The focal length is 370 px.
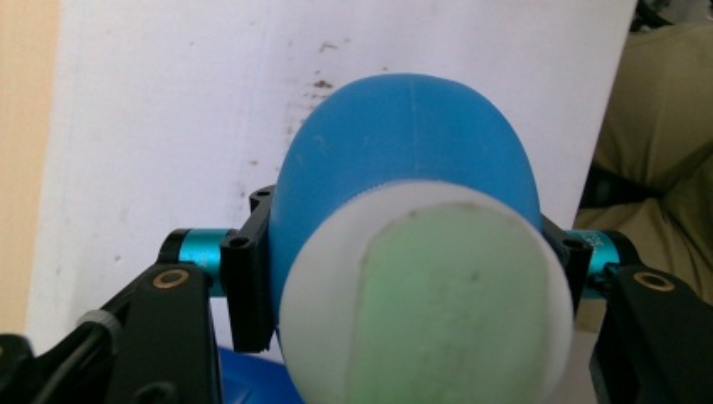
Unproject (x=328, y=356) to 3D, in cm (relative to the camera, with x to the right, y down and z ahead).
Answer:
(-0.5, 2.7, 6.3)

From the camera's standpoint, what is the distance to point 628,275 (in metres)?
0.076

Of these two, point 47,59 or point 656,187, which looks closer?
point 47,59

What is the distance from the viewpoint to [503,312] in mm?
61

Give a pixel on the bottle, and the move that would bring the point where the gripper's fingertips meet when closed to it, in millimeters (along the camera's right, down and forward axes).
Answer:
(404, 142), offset (1, -20, -35)

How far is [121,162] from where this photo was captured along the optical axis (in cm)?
35.3

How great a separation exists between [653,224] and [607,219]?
49 millimetres

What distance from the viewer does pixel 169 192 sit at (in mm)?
350

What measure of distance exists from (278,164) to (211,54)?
0.118m

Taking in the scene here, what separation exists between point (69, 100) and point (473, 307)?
1.427ft

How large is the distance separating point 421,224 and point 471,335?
20 millimetres

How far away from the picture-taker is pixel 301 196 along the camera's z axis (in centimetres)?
8.3

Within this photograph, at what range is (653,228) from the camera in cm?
42.3

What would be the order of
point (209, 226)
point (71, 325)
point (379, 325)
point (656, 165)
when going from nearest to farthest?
point (379, 325)
point (209, 226)
point (71, 325)
point (656, 165)

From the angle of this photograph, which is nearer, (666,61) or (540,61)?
(540,61)

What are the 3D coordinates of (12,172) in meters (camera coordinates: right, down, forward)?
(-0.360, -0.031, 0.379)

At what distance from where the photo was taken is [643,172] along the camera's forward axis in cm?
44.4

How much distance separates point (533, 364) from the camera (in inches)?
2.42
